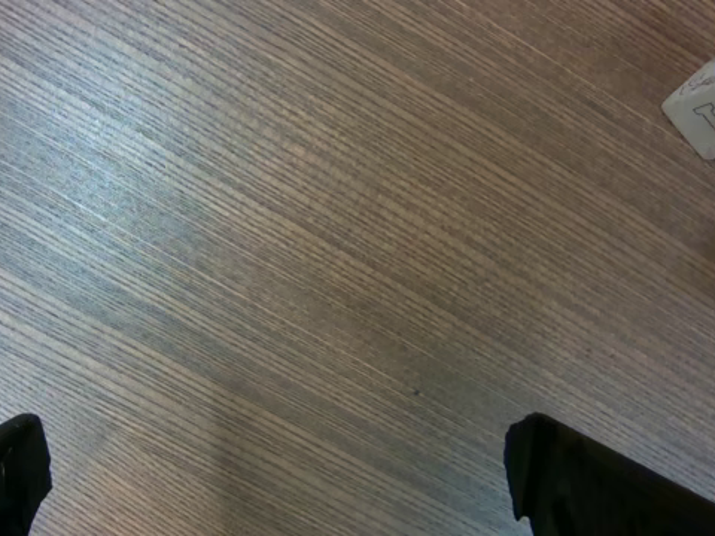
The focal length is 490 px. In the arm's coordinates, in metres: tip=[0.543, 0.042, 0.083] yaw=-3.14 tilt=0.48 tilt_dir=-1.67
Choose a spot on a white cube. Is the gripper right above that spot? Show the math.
White cube: pixel (712, 109)
Where the gripper would land: (271, 359)
Error right in the image ≈ 0.160 m
Error up in the image ≈ 0.097 m
Image right, in the arm's axes = (cos(yaw), sin(yaw)) = (cos(-3.14), sin(-3.14)) = (-1.000, -0.002)
Image up, in the arm's axes = (-sin(yaw), cos(yaw)) = (0.002, -1.000)
Move = error right × image right + error up × image up = 0.160 × (-1.000, -0.002) + 0.097 × (0.002, -1.000) = (-0.160, -0.097) m
New position = tip + move = (0.543, 0.042) + (-0.160, -0.097) = (0.383, -0.055) m
Distance to move = √((-0.160)² + (-0.097)²) = 0.187 m
Lined up (within 0.02 m)? 0.187 ≥ 0.02, so no
